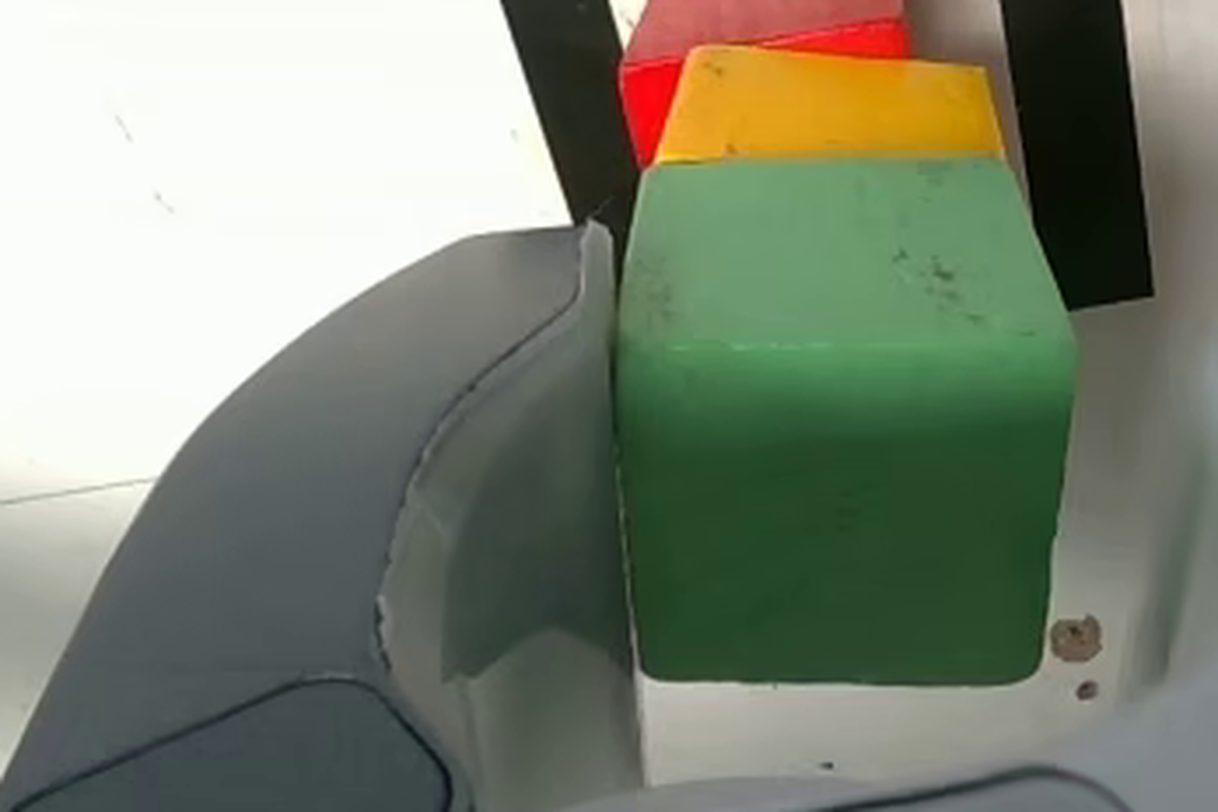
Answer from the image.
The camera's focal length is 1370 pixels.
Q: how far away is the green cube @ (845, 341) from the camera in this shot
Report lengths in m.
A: About 0.114m from the camera.
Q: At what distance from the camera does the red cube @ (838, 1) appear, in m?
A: About 0.195m.
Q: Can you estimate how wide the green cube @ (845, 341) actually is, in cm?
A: Just about 3.7cm.
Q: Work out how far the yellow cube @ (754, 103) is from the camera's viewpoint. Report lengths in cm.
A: Looks like 16.6cm.
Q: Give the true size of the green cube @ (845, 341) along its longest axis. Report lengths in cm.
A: I'd guess 5.2cm.
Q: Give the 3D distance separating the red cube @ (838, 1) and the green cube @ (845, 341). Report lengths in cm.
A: roughly 9.6cm
